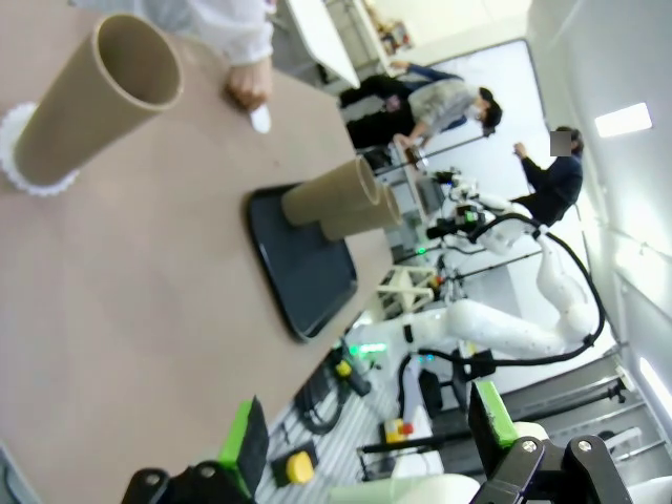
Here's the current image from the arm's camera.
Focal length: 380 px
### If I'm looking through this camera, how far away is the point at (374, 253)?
Depth: 43.2 inches.

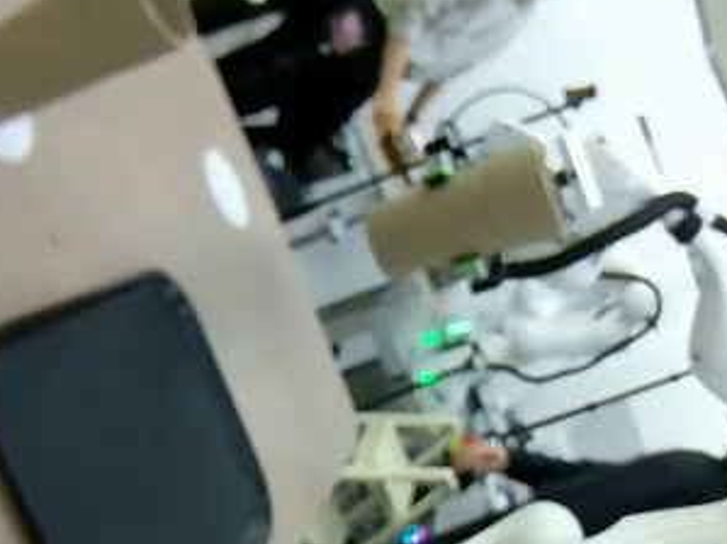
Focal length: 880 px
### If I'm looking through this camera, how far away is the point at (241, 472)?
Depth: 31.2 inches.

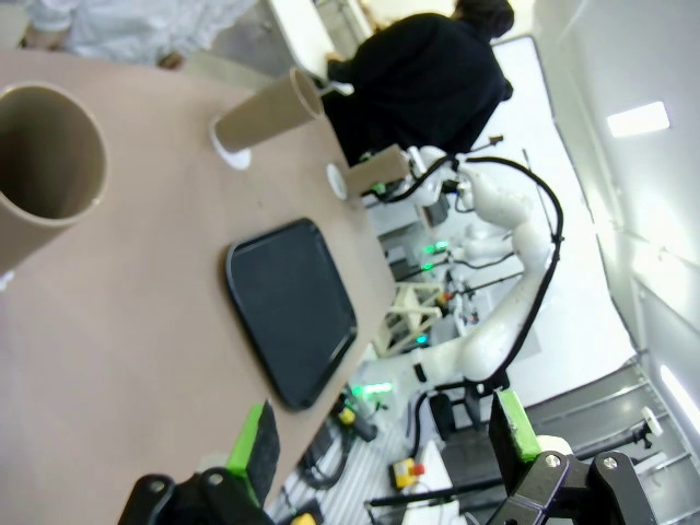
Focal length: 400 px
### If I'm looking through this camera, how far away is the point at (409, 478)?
Depth: 41.8 inches.

